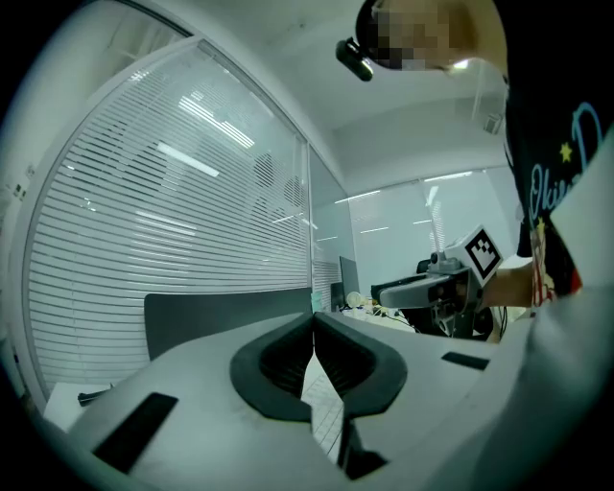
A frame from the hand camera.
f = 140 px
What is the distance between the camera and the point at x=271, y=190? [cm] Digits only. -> 80.3
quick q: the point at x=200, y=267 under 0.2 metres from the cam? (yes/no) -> no
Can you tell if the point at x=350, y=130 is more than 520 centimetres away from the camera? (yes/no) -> no
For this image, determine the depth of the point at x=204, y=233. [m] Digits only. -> 0.455
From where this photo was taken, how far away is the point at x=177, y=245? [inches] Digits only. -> 14.3
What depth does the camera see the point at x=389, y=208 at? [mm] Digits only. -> 1978
